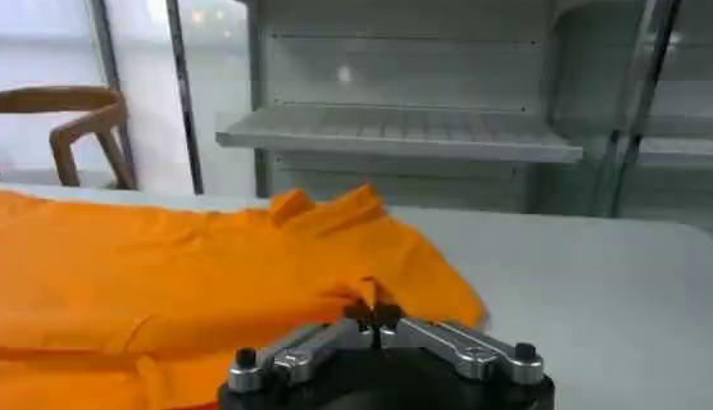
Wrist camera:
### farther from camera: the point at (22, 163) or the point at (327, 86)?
The point at (22, 163).

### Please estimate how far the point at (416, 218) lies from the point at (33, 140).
81.0 inches.

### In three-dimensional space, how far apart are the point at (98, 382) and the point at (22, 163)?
85.7 inches.

